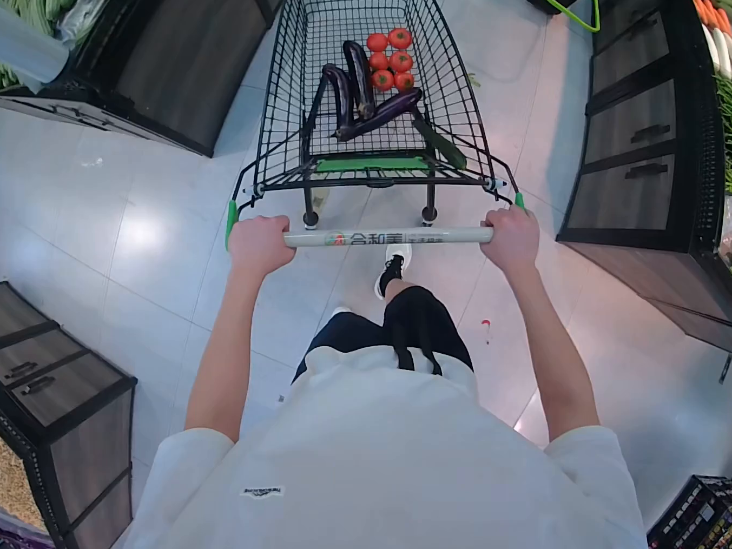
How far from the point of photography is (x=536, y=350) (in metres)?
0.44

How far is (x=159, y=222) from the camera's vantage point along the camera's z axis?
4.201 ft

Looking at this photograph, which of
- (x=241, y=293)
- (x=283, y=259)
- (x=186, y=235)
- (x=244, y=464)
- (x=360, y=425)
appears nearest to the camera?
(x=244, y=464)

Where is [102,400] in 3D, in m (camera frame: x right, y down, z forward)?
(-1.200, 0.593, 1.100)

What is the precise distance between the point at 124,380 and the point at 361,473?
1.57m

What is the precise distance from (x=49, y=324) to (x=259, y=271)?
6.577 ft

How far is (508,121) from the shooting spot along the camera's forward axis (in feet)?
4.44

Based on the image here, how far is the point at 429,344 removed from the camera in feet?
1.98

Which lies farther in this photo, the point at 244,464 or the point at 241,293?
the point at 241,293

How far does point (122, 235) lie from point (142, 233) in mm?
131

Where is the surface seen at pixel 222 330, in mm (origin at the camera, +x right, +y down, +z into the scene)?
(-196, 78, 425)

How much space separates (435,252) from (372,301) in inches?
13.58

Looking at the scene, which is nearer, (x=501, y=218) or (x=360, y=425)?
(x=360, y=425)

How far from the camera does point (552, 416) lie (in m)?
0.37

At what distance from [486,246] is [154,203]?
140.9 centimetres

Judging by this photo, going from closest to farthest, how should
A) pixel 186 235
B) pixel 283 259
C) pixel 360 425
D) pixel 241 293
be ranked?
pixel 360 425 → pixel 241 293 → pixel 283 259 → pixel 186 235

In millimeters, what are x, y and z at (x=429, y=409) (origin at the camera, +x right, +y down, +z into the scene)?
(75, 153, 356)

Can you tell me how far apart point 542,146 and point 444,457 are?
1.53 meters

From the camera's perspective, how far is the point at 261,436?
316mm

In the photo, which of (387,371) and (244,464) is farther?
(387,371)

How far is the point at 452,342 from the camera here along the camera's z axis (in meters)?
0.64

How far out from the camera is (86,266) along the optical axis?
1299mm

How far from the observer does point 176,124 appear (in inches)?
38.50
